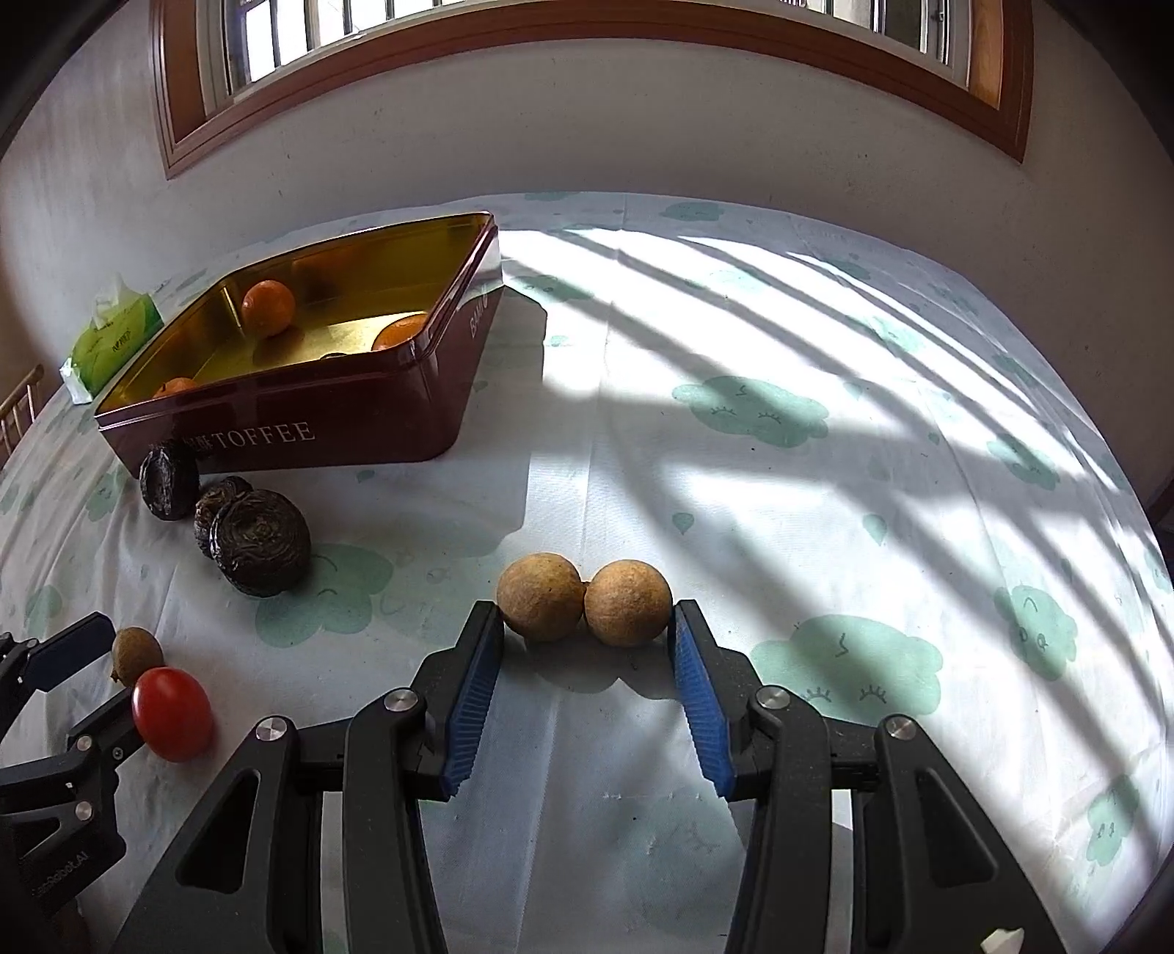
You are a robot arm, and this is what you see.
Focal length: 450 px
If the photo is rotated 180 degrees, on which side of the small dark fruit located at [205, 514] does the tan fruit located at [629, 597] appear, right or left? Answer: left
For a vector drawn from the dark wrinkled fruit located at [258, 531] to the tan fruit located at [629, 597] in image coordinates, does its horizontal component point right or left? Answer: right
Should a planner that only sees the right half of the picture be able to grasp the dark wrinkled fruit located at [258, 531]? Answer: no
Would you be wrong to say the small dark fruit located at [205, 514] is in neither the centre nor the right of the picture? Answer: no
